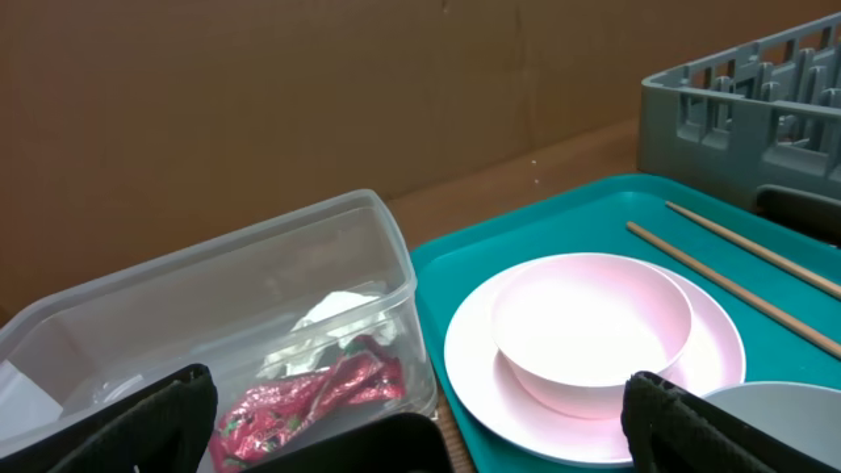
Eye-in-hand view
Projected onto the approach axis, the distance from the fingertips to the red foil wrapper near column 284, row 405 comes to 6 inches.
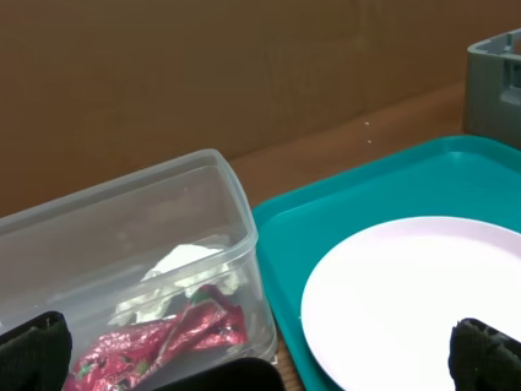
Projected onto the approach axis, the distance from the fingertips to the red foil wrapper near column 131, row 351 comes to 6 inches.
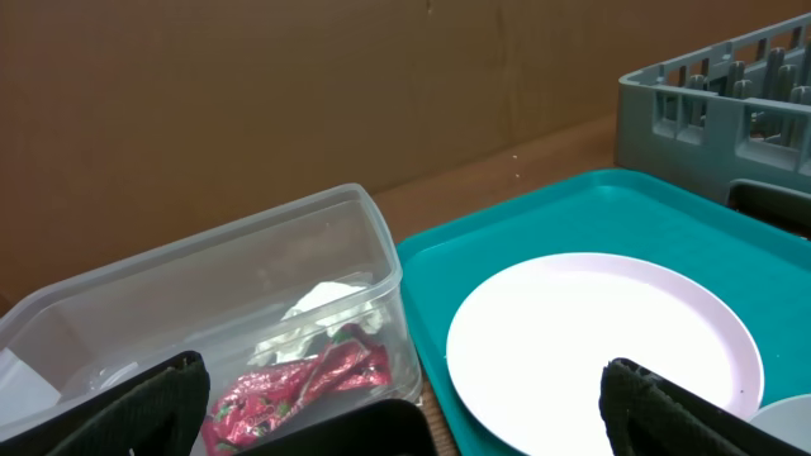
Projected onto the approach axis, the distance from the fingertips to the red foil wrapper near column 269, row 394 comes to 5 inches.
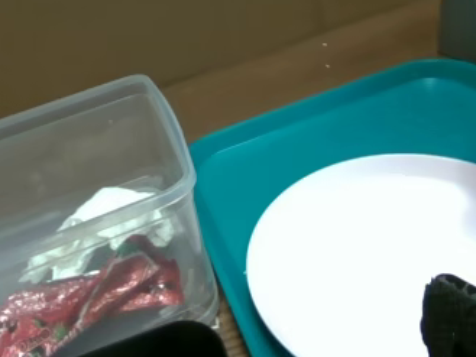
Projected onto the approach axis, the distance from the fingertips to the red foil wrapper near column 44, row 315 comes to 5 inches.
